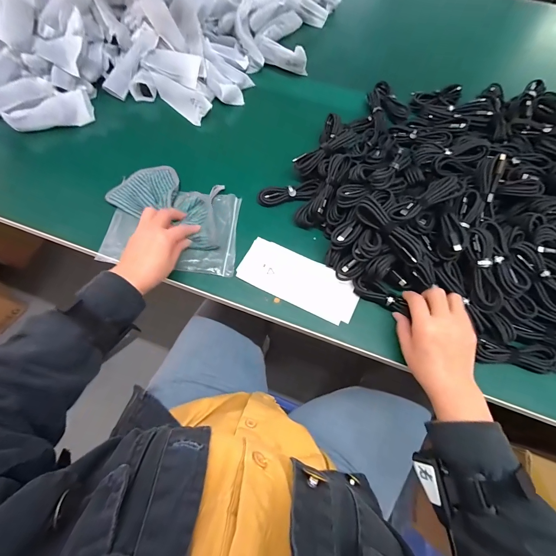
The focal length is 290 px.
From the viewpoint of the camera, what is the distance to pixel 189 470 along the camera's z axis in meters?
0.19

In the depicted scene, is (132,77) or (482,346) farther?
(132,77)

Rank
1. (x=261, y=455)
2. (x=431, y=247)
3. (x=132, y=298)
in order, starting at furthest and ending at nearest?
(x=431, y=247) > (x=132, y=298) > (x=261, y=455)

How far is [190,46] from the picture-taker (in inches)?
23.89

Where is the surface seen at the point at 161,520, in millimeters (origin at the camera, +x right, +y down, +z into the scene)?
(-64, 135, 162)

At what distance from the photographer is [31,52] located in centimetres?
54.1

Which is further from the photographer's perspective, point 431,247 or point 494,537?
point 431,247

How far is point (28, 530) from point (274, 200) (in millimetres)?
453

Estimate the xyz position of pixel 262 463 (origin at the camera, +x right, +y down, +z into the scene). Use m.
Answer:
(-0.012, 0.139, 0.219)

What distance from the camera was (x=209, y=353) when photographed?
1.601 feet

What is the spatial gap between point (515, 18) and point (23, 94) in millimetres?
1161

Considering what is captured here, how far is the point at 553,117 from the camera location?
52.0 centimetres

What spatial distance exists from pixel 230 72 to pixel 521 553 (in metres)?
0.80

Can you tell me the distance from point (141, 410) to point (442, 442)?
0.38 m

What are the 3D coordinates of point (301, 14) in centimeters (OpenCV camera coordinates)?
(5.3, -59.5, 66.2)

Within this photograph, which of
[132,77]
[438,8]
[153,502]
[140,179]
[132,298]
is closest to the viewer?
[153,502]

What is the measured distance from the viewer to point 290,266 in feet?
1.48

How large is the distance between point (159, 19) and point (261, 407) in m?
0.73

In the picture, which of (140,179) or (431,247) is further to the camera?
(140,179)

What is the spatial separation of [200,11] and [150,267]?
0.59 metres

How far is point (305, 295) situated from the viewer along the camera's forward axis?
43.6 centimetres

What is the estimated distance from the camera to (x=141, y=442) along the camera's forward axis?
216mm

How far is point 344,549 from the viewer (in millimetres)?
181
